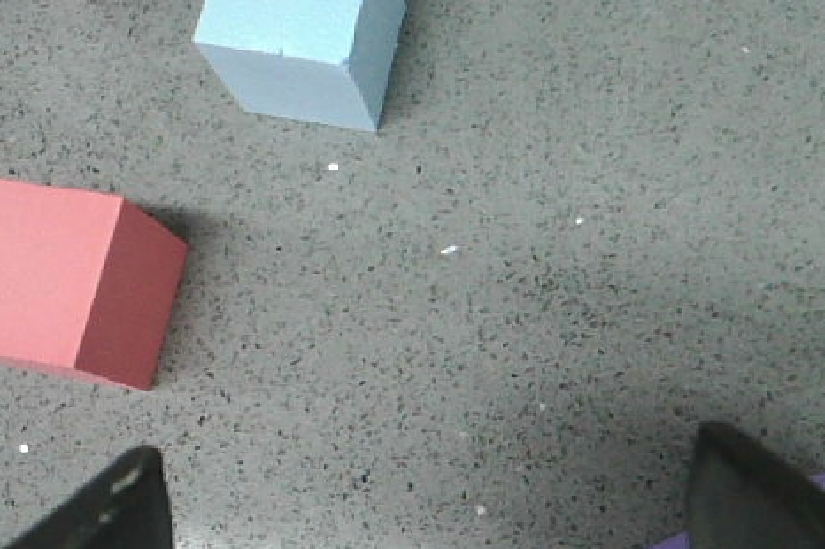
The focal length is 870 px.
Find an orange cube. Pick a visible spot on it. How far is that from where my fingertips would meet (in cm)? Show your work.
Where the fingertips would meet: at (443, 502), depth ≈ 11.7 cm
Orange cube: at (55, 278), depth ≈ 30.0 cm
Forward = object depth − fingertip depth = 30.0 − 11.7 = 18.3 cm
Right of the fingertips ≈ -12.8 cm
Down from the fingertips ≈ -2.6 cm
Distance = √(forward² + right² + down²) = √(18.3² + (-12.8)² + (-2.6)²) = 22.5 cm
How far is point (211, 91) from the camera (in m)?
0.38
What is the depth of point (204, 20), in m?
0.32
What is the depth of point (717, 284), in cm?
33.3
